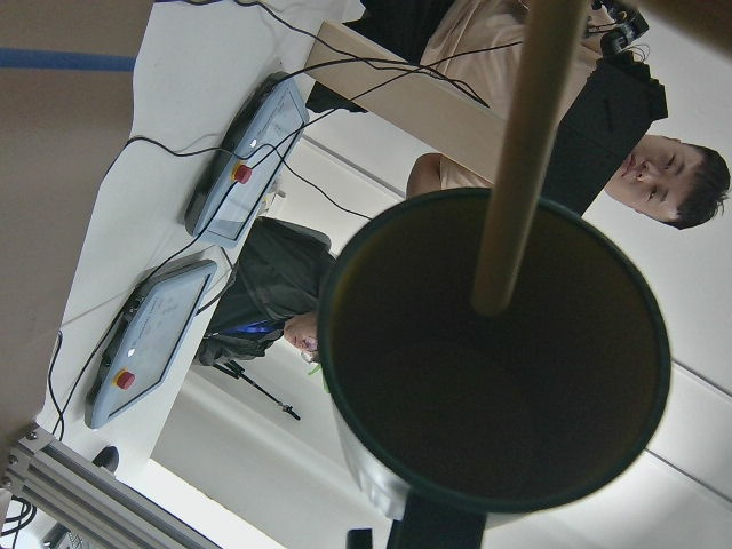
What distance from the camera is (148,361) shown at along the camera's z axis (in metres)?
0.970

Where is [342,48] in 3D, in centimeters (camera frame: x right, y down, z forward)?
(-4.2, -39.7, 92.1)

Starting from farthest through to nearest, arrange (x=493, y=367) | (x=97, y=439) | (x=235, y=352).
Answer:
(x=235, y=352), (x=97, y=439), (x=493, y=367)

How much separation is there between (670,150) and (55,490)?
1.321 m

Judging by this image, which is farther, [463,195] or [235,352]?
[235,352]

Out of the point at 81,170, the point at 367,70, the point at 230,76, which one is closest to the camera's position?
the point at 81,170

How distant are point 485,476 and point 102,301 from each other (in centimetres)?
71.4

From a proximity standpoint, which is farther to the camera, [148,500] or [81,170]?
[148,500]

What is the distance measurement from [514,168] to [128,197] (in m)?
0.654

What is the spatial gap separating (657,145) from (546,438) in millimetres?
1280

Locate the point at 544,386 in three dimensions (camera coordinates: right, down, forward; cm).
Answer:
(5.4, 3.3, 16.0)

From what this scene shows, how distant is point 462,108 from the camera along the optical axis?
0.887 meters

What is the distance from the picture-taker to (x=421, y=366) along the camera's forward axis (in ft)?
0.598

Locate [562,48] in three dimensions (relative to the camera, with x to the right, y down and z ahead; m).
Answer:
(0.032, -0.037, 0.087)

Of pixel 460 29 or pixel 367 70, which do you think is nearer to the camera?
pixel 367 70

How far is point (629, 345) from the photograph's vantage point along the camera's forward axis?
12.4 cm

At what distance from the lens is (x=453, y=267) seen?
0.150m

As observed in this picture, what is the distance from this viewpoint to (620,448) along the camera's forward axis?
11.5 cm

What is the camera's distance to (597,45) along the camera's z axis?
3.829 feet

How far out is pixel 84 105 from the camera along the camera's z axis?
13.51 inches

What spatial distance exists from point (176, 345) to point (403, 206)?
1.024 m

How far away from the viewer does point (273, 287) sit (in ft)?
5.230
